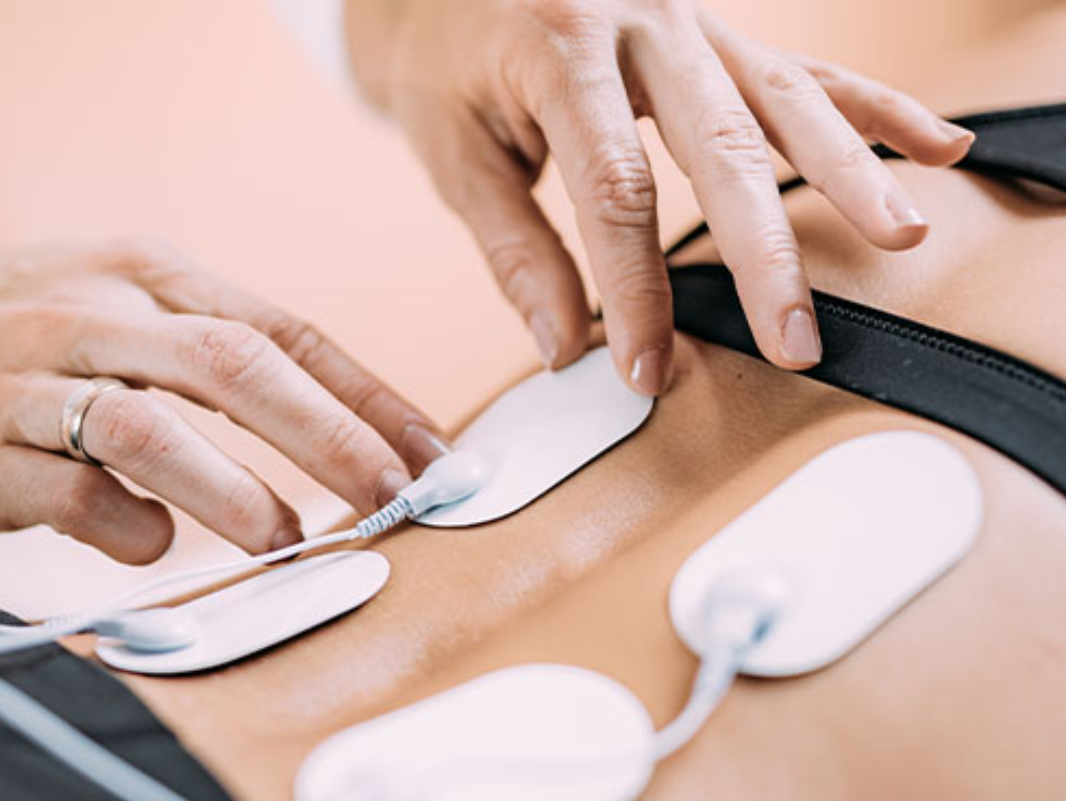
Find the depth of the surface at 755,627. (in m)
0.322
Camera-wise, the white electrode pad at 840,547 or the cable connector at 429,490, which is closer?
white electrode pad
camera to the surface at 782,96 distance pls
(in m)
0.435
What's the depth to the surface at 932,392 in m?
0.365
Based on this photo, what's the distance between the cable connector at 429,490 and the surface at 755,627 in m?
0.106
